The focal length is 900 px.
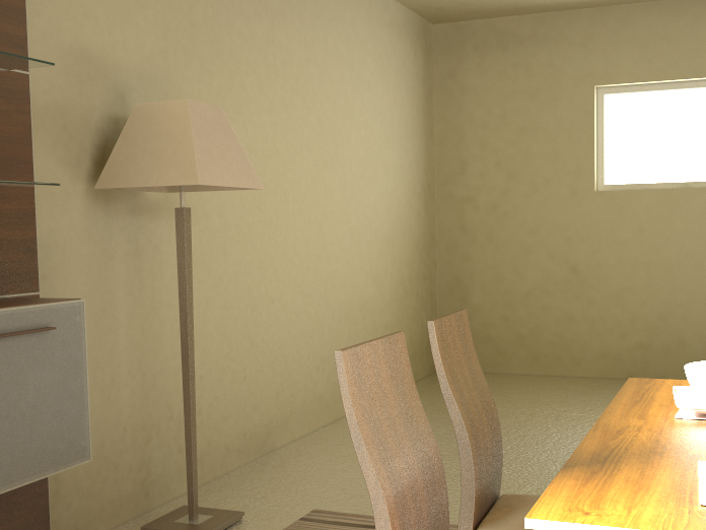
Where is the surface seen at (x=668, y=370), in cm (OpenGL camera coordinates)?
(253, -84, -707)

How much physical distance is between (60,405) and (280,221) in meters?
2.38

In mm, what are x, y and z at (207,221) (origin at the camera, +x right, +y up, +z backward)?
(-724, 214, -4540)

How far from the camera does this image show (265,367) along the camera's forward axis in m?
5.06

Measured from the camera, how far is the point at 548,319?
24.4ft

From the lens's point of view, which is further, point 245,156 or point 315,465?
point 315,465

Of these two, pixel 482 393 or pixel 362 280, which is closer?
pixel 482 393

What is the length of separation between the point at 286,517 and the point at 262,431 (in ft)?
3.66

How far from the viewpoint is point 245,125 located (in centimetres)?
489

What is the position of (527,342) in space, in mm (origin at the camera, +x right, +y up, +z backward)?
(1478, -655, -7519)

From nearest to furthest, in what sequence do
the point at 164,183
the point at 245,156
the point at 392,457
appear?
the point at 392,457 < the point at 164,183 < the point at 245,156

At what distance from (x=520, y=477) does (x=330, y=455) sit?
3.69 ft

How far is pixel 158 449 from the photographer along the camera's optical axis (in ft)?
13.6

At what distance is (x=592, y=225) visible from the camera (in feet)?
23.8

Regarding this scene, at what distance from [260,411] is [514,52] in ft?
13.2

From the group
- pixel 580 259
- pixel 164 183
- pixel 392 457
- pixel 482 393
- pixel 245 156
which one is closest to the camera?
pixel 392 457

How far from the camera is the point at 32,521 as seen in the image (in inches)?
133

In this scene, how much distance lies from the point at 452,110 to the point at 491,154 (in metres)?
0.52

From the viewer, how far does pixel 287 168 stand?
5.32 m

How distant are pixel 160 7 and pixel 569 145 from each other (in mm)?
4087

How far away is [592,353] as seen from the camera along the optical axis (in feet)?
24.0

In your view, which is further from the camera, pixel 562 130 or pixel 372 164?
pixel 562 130

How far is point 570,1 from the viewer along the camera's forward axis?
699 cm
